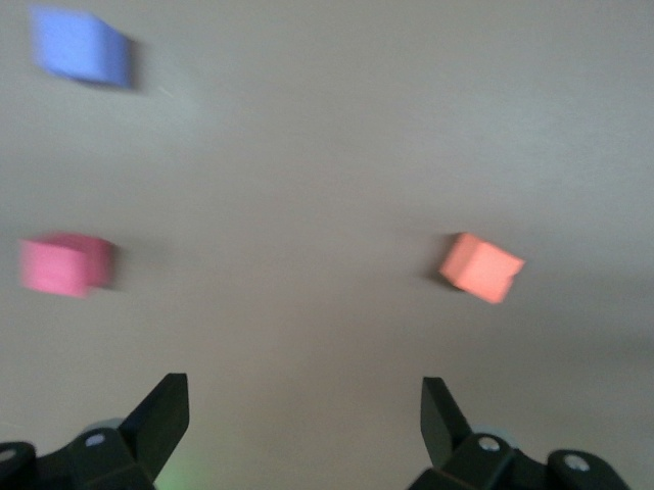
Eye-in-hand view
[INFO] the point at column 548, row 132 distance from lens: 0.505 m
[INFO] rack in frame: no
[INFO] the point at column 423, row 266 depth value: 0.543 m
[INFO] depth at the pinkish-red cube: 0.464 m
